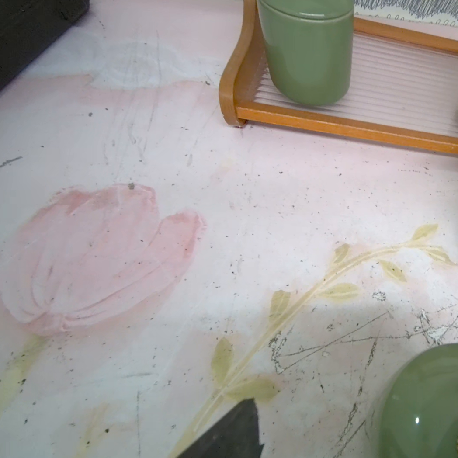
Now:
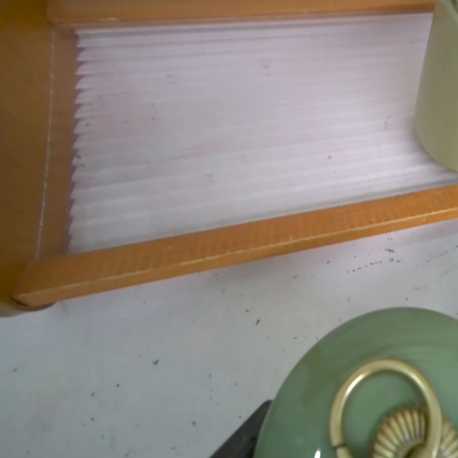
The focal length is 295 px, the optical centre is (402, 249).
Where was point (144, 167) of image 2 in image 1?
hidden
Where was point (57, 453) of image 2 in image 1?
[221, 192]
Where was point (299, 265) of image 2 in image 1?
[370, 157]
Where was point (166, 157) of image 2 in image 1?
hidden
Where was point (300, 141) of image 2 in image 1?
[387, 99]
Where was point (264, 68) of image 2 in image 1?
[376, 62]
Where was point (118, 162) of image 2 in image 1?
hidden
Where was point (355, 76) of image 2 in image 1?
[428, 80]
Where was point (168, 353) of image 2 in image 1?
[288, 171]
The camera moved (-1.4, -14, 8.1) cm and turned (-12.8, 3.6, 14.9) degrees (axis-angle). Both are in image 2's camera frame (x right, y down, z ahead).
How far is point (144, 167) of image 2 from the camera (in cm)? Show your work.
Same point in image 1: hidden, so can't triangulate
Depth by eye ~ 17.9 cm
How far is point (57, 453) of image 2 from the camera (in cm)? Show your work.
Same point in image 1: (221, 192)
Lens distortion: small, but non-square pixels can throw off triangulation
Depth by eye ~ 13.5 cm
